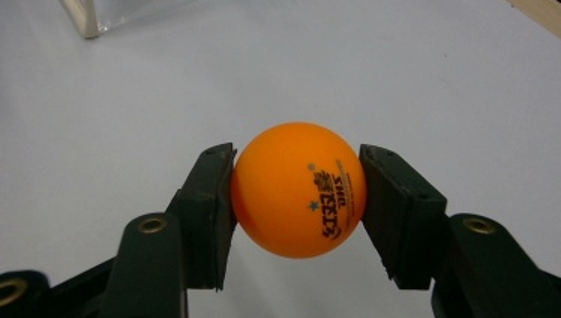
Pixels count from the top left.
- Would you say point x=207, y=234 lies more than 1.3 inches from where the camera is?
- yes
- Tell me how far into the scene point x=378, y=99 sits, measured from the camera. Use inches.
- approx. 9.1 inches
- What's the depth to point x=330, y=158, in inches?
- approx. 3.0 inches
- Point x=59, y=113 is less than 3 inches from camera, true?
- no
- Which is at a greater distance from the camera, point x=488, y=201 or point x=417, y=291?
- point x=488, y=201
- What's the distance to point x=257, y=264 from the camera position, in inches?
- approx. 6.7 inches
